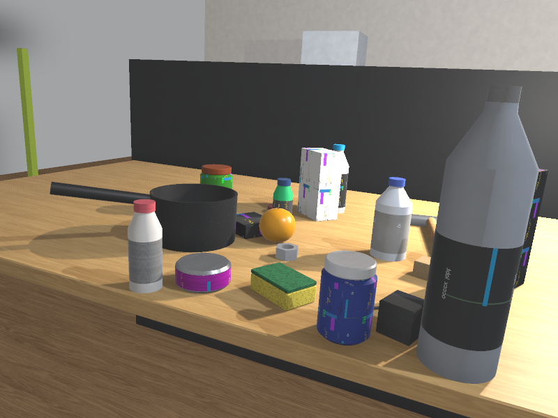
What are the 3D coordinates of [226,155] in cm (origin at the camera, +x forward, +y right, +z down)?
(159.5, -19.3, -19.5)

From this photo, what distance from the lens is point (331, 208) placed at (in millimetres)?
1061

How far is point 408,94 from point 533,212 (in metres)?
0.696

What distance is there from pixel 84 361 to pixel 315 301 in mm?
1387

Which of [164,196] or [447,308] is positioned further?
[164,196]

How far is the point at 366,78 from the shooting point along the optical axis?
1.339m

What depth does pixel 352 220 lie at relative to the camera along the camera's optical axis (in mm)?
1079

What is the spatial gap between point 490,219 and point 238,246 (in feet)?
1.692

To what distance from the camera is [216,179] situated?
1010 mm

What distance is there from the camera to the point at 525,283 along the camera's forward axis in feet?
2.469

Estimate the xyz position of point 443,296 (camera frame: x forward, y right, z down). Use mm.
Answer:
(466, 176, 94)

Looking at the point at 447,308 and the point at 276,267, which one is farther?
the point at 276,267

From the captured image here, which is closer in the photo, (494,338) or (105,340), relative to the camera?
(494,338)

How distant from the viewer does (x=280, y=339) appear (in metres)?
0.537

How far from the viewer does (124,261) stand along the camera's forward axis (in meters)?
0.743

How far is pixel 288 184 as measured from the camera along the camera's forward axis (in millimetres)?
957

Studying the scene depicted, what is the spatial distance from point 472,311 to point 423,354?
8.6 cm
